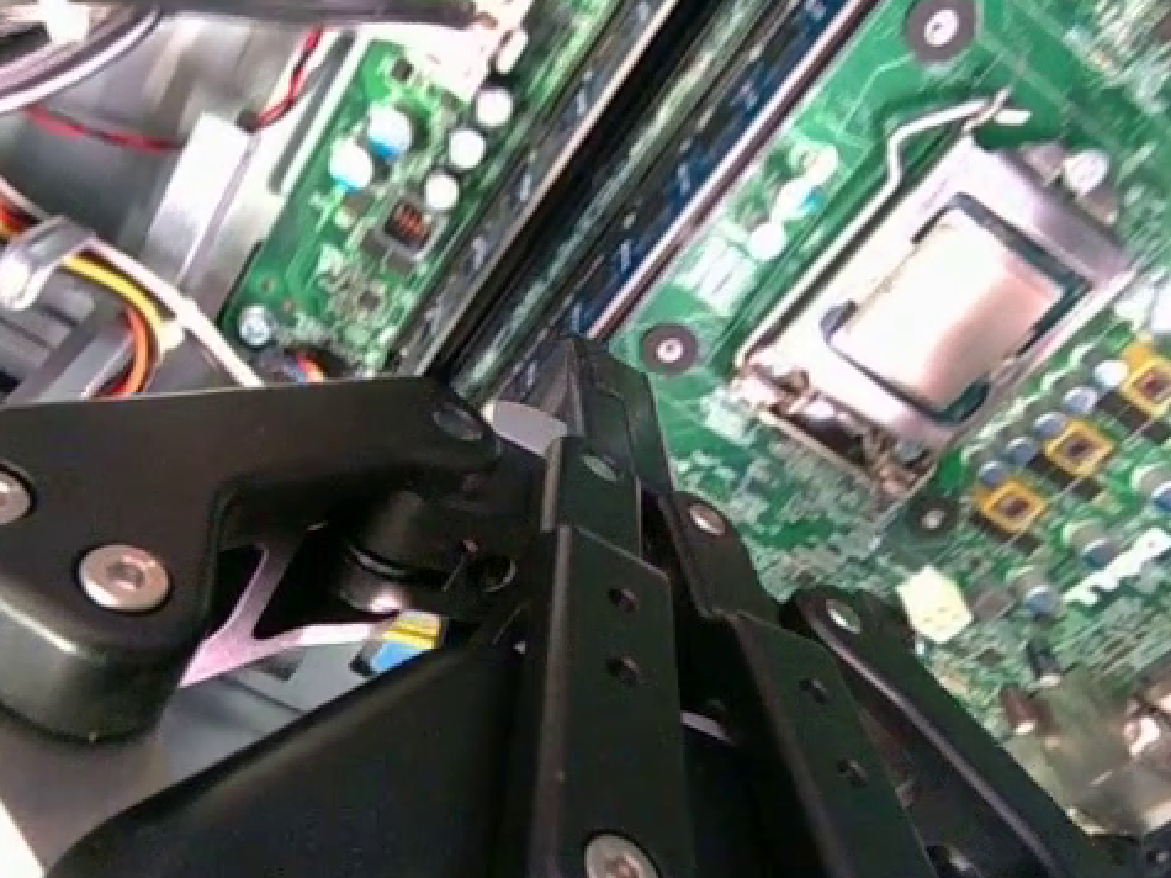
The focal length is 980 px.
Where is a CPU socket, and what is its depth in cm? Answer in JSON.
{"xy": [910, 334], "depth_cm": 19.0}
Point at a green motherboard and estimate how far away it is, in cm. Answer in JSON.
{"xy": [972, 341], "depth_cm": 19.0}
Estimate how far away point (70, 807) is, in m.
0.069
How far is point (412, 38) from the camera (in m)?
0.138
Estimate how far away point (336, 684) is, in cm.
27.8
